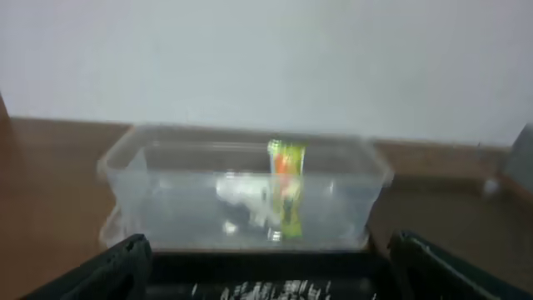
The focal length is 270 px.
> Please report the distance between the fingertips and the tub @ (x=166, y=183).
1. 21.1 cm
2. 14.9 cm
1
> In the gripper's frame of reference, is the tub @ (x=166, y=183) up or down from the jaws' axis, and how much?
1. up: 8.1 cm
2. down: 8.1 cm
2
